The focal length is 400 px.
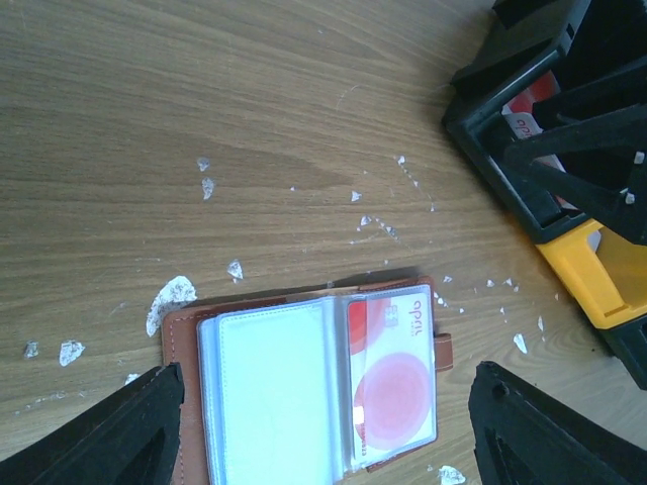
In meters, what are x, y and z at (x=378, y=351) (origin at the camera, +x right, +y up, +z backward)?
(0.031, -0.056, -0.214)

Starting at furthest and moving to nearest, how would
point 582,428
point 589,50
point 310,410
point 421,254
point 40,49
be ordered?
point 589,50 > point 421,254 > point 310,410 > point 40,49 > point 582,428

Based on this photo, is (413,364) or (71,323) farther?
(413,364)

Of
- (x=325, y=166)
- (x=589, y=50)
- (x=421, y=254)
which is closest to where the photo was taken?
(x=325, y=166)

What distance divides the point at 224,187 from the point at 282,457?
0.127 metres

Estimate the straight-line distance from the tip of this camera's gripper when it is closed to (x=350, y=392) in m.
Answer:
0.119

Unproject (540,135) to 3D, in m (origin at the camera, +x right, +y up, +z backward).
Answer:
(0.112, 0.057, -0.202)

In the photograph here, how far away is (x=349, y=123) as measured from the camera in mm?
225

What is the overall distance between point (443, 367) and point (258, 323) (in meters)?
0.128

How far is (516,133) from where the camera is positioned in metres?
0.236

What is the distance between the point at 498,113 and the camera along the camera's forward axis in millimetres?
229

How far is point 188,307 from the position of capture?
0.169m

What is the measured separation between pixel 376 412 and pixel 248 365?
0.083 m

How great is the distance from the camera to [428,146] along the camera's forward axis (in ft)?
0.856

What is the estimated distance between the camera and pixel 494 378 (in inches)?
3.28

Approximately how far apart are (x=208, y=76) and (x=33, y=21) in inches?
2.55

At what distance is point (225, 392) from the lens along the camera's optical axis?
0.546 feet

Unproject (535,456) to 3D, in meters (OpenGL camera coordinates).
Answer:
(0.037, -0.037, -0.068)

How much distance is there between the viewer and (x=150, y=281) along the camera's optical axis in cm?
16.3

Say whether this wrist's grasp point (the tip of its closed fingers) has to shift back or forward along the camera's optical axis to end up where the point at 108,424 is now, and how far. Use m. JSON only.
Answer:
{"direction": "back", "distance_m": 0.029}

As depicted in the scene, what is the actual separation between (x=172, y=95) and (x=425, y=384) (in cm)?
20.1

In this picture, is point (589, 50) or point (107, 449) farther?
point (589, 50)

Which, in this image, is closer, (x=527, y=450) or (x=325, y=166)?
(x=527, y=450)

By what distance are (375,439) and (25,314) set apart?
173 millimetres

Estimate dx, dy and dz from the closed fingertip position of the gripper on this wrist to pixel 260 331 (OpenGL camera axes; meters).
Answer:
(-0.028, -0.004, -0.082)

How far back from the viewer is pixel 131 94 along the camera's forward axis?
0.161m

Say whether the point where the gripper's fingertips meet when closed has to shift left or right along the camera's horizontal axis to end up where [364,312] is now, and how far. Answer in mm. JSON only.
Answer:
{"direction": "right", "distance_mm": 22}
